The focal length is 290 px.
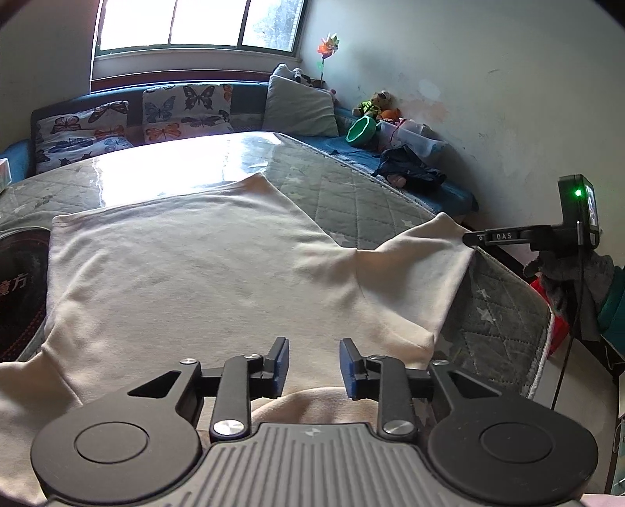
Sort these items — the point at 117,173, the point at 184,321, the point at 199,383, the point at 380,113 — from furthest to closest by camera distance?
the point at 380,113, the point at 117,173, the point at 184,321, the point at 199,383

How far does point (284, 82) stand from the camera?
187.4 cm

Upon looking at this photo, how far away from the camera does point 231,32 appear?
203.0 centimetres

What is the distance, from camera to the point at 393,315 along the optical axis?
9.13 inches

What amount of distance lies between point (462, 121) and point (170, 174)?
6.632 feet

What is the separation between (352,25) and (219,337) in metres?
2.966

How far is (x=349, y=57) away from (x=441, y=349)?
283.9 cm

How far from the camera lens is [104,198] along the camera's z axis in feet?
1.003

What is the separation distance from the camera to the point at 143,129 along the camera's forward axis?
4.616ft

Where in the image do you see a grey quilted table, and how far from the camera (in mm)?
(352, 195), 429 mm

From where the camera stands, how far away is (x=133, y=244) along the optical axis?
24.2 centimetres

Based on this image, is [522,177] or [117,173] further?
[522,177]

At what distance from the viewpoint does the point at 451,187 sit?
170.5 centimetres

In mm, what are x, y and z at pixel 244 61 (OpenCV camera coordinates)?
(-692, -2086, 2224)

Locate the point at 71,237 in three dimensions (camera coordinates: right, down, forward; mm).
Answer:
(-258, -39, 226)

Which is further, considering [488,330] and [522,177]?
[522,177]

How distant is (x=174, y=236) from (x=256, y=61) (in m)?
2.959

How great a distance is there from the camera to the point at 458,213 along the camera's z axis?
1604 mm

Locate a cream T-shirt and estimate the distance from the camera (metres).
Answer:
(203, 273), 0.232 metres
